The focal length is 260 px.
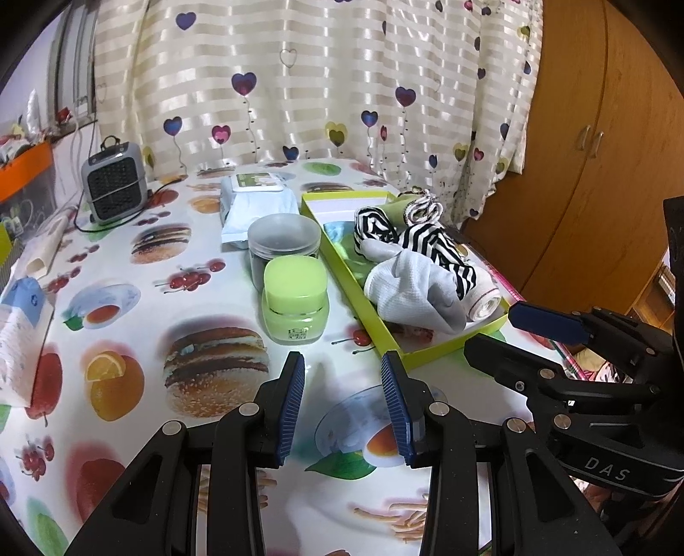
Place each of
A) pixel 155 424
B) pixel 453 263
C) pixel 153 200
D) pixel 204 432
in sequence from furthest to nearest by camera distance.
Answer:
pixel 153 200 > pixel 453 263 > pixel 155 424 > pixel 204 432

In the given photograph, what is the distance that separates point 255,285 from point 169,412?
149 millimetres

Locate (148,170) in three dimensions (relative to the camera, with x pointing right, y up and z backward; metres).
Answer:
(-0.472, 0.295, -0.469)

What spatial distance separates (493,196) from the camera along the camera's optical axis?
0.89 m

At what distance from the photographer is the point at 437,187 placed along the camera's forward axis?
863mm

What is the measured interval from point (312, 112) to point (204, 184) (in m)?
0.34

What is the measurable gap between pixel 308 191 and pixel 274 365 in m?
0.35

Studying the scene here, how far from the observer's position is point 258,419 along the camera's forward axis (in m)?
0.07

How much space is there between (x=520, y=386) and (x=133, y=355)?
0.922 ft

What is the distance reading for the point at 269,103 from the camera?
20.05 inches

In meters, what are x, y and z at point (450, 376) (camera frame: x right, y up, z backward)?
(0.097, -0.076, -0.211)

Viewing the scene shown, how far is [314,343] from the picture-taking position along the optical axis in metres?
0.22

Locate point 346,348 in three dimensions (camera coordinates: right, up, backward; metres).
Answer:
(0.004, -0.050, -0.224)

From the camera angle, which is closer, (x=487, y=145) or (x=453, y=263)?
(x=453, y=263)

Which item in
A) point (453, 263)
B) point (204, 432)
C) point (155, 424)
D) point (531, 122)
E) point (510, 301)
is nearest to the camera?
point (204, 432)

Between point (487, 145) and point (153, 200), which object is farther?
point (487, 145)

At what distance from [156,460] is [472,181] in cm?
107.8

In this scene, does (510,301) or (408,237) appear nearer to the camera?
(408,237)

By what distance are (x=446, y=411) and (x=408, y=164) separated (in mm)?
862

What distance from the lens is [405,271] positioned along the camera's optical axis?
197 millimetres

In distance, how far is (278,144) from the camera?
1.956ft

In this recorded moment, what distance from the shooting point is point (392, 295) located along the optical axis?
19.8 centimetres

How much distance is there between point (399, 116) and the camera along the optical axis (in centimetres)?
65.5
